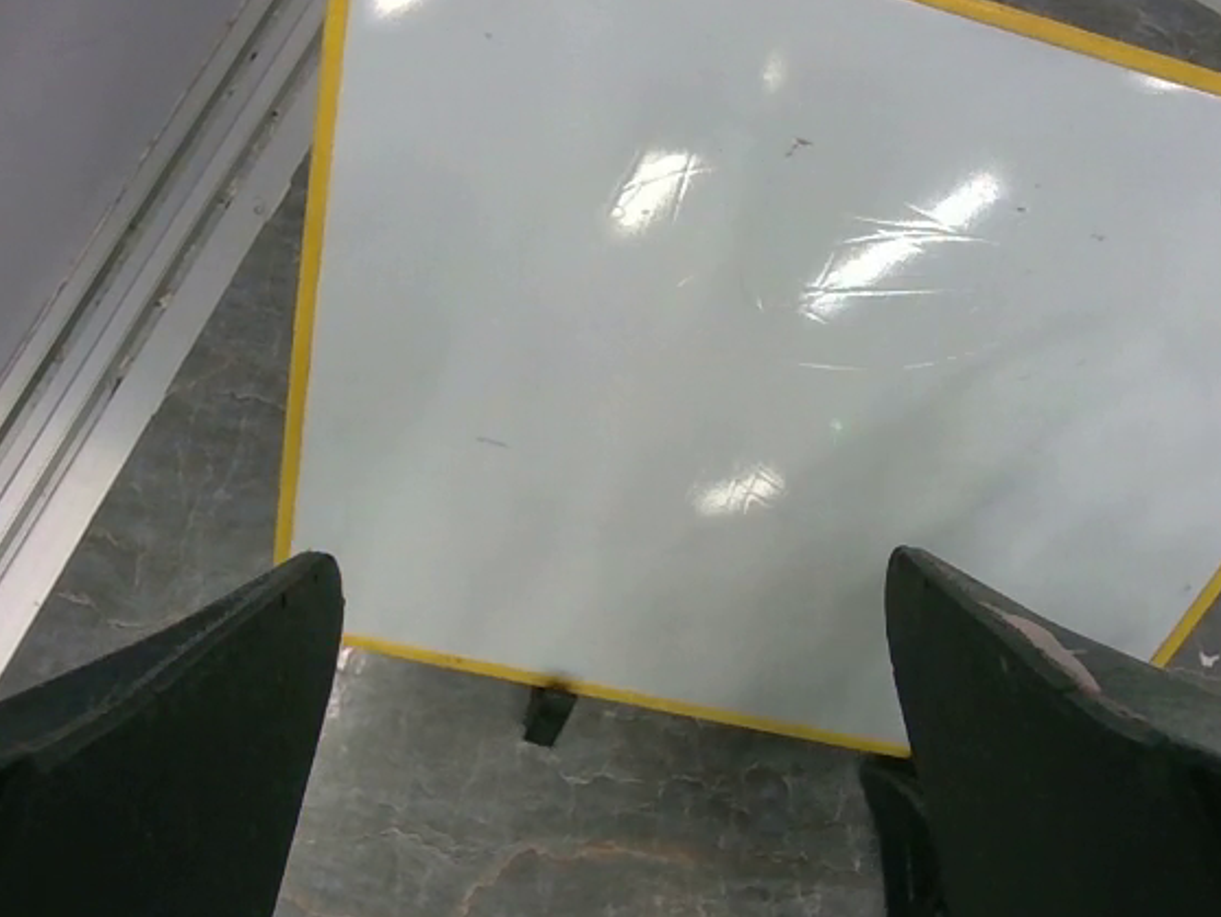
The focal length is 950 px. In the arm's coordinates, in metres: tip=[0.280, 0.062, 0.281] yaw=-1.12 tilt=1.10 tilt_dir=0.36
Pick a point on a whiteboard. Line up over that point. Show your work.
Whiteboard: at (821, 268)
Where the gripper would land: (508, 629)
Gap right in the image ~ 0.073 m
Gap up in the image ~ 0.091 m
Image right, in the arm's axes = (cos(yaw), sin(yaw)) = (cos(-1.12), sin(-1.12)) = (0.436, -0.900)
Image up, in the arm's axes = (-sin(yaw), cos(yaw)) = (0.900, 0.436)
Move = gap right * image right + gap up * image up = 0.073 * (0.436, -0.900) + 0.091 * (0.900, 0.436) = (0.114, -0.026) m
New position = tip + move = (0.280, 0.062) + (0.114, -0.026) = (0.394, 0.036) m
Length of the move = sqrt(0.114**2 + (-0.026)**2) = 0.117 m
Lined up to begin with (within 0.02 m)? 0.117 >= 0.02, so no
